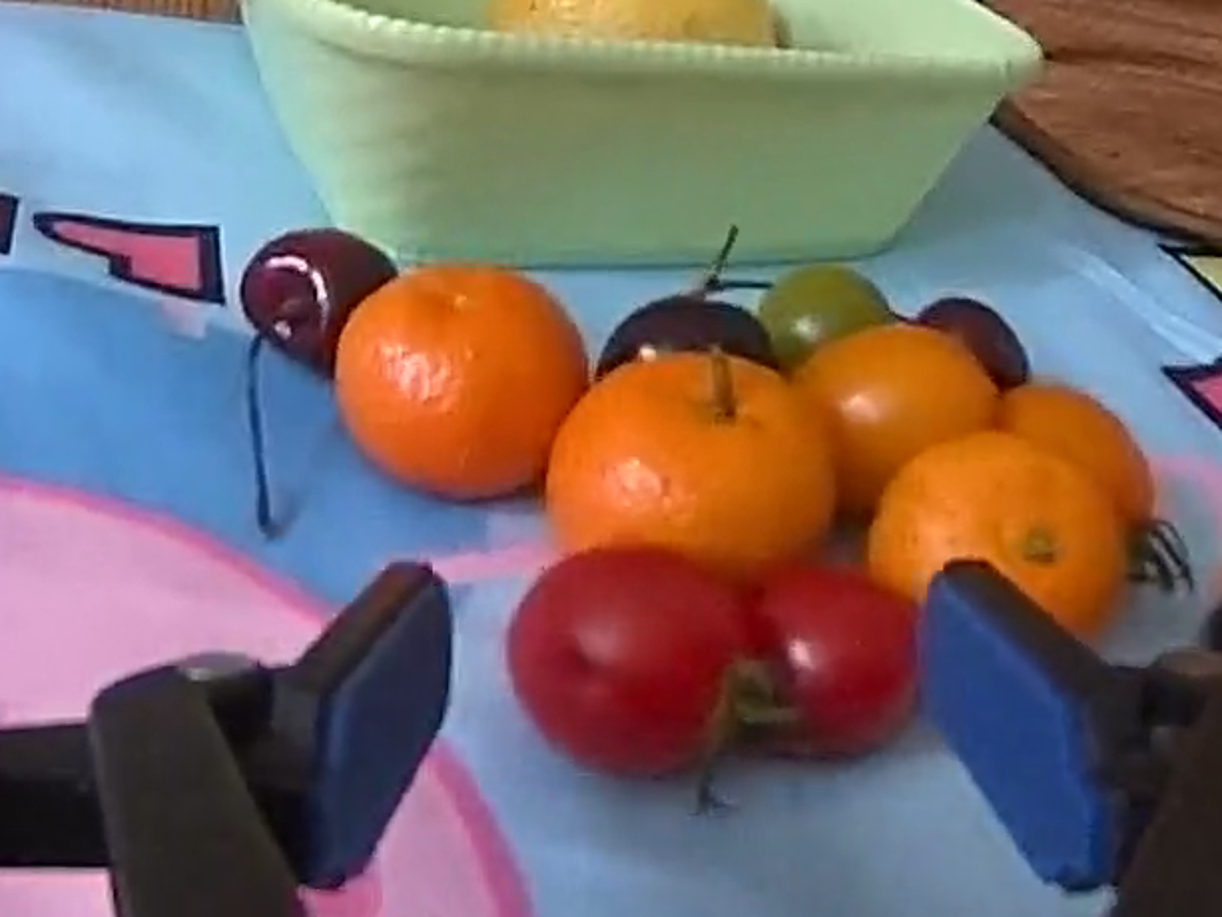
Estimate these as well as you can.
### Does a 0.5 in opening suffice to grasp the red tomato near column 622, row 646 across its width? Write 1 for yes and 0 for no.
0

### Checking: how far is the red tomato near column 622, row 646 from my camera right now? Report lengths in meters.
Estimated at 0.174 m.

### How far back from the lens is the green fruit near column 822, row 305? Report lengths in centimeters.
25.6 cm.

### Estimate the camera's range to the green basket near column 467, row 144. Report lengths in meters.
0.257 m, roughly.

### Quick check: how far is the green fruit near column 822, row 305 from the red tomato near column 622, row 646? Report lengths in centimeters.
approx 9.6 cm

